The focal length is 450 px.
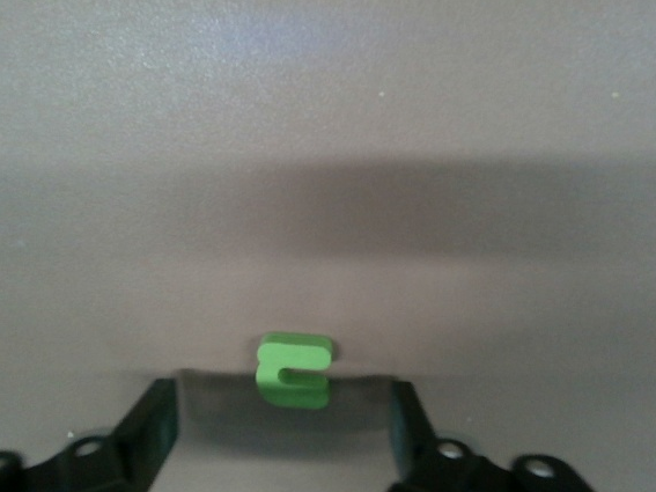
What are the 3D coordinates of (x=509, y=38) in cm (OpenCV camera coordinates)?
(5.1, -5.9, 12.6)

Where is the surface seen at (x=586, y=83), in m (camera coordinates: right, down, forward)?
(0.074, -0.047, 0.128)

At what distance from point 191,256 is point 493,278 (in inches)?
3.84

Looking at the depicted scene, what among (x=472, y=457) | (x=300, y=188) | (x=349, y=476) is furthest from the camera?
(x=349, y=476)

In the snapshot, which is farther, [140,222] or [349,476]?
[349,476]

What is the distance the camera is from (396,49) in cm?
12.8

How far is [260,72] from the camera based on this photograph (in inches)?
5.14

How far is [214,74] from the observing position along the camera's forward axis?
0.430ft

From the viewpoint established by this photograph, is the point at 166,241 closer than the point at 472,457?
No

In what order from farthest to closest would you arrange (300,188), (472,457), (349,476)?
1. (349,476)
2. (300,188)
3. (472,457)

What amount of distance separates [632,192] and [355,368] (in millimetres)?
102

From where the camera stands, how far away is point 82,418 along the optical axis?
163mm

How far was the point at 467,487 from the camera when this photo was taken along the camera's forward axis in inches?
3.96

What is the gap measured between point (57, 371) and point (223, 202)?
0.089 meters

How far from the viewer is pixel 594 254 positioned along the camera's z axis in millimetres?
141

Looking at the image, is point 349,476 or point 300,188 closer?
point 300,188

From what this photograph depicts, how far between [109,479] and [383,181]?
10.5cm

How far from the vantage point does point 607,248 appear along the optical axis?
0.140 metres

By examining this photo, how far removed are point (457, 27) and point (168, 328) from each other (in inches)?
5.17

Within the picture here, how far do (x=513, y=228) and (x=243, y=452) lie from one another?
0.122 metres

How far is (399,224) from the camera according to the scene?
5.53 inches

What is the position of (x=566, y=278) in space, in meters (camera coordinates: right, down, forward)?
(0.075, 0.010, 0.143)

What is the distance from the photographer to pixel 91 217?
144mm
